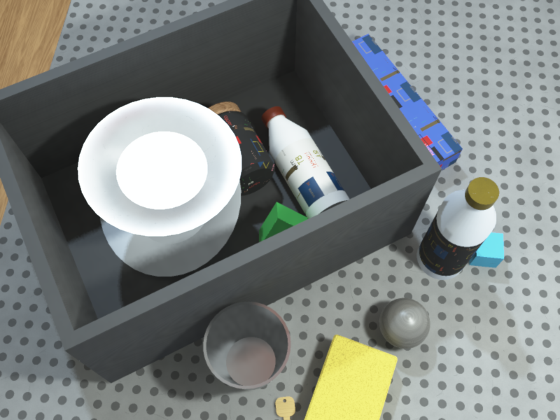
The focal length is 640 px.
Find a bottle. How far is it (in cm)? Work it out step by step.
Position in the image: (458, 229)
Edge pixels: (437, 210), (481, 244)
Span in pixels = sqrt((481 - 437)^2 + (244 - 210)^2) = 56 px
Real span: about 5.7 cm
Distance from the camera = focal length * real span / span in pixels = 640 * 5.7 / 56 = 65.1 cm
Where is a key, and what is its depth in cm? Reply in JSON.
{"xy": [285, 407], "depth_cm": 70.6}
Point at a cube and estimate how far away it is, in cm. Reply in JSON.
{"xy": [489, 252], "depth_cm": 75.2}
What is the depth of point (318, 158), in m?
0.780
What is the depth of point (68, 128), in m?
0.771
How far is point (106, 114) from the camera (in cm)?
78.3
